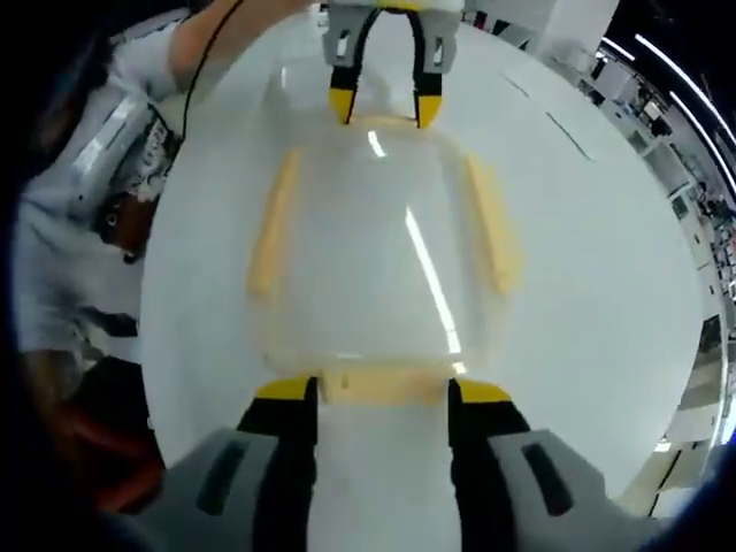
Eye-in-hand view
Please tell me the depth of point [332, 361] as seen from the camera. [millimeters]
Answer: 126
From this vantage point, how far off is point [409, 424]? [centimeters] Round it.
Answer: 11
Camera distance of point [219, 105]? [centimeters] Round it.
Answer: 23
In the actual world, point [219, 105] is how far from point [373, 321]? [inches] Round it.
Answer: 15
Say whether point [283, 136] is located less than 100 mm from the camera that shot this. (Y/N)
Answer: N
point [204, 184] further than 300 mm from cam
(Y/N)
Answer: N
